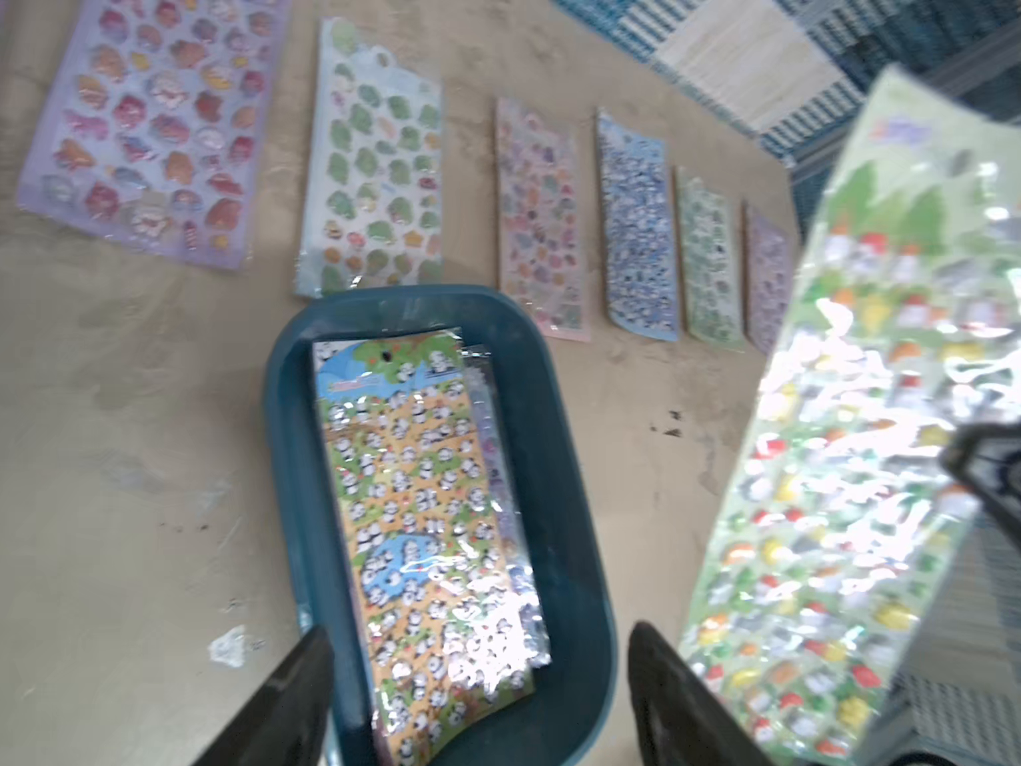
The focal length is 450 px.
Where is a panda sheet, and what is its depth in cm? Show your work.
Pixel: (436, 598)
Edge pixels: (350, 568), (502, 542)
Span in pixels = sqrt((502 - 350)**2 + (568 - 542)**2) = 154 px
Actual span ~ 9.4 cm
Depth = focal length * actual span / span in pixels = 450 * 9.4 / 154 = 27.5 cm
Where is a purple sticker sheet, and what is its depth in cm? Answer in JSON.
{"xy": [147, 137], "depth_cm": 23.9}
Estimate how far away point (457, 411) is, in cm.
28.9
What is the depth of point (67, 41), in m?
0.228
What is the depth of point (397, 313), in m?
0.253
